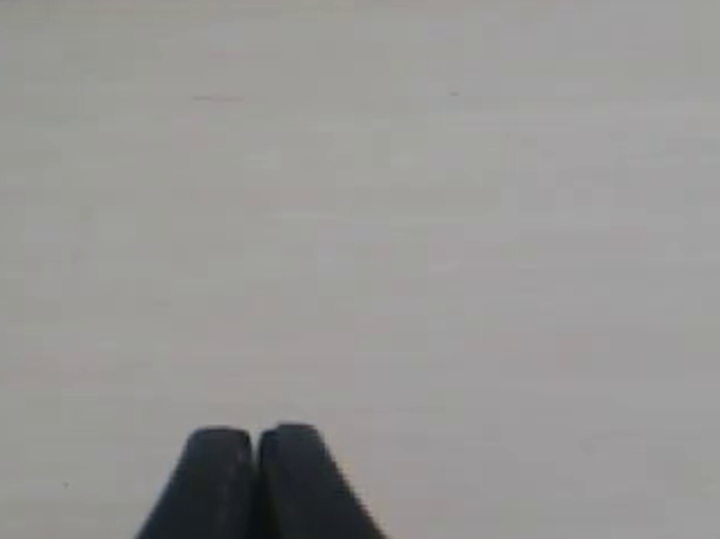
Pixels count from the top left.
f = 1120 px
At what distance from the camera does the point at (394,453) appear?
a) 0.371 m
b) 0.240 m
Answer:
a)
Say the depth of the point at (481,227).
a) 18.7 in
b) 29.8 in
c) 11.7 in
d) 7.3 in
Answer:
a)
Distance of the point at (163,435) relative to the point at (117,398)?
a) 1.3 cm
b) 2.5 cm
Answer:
b)
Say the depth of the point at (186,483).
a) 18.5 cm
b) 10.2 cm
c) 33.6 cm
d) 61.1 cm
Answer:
b)
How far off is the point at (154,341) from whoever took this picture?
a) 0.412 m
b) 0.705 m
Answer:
a)
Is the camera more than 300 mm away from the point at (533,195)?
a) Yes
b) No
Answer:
a)
